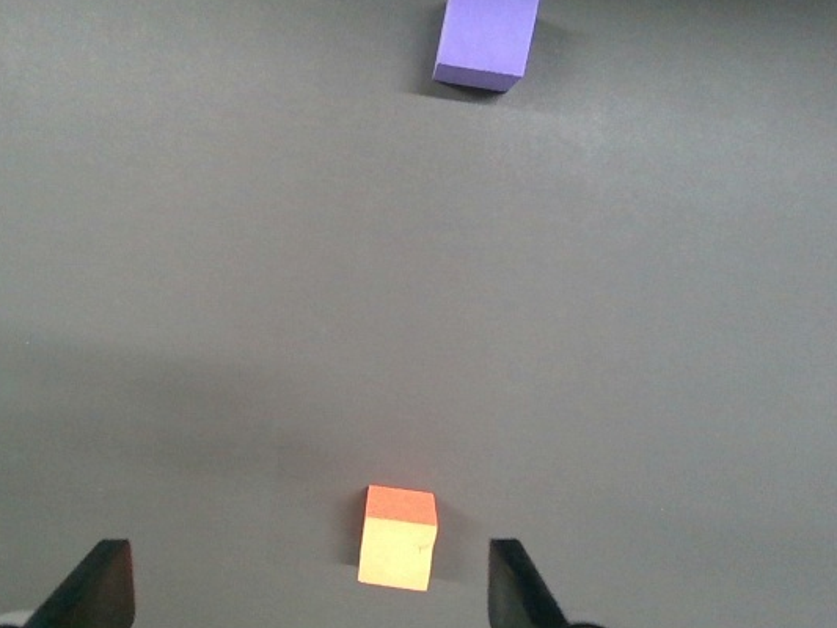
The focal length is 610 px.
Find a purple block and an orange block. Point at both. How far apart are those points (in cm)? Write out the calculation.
Purple block: at (489, 21), depth ≈ 42.3 cm
Orange block: at (399, 531), depth ≈ 50.1 cm
Difference across the image ≈ 38.5 cm
Depth difference = 50.1 - 42.3 = 7.8 cm
Straight-line distance = sqrt(difference across the image^2 + depth difference^2) = sqrt(38.5^2 + 7.8^2) = 39.3 cm
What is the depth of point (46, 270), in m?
0.543
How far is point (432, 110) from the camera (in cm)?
49.0
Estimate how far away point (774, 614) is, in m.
0.552
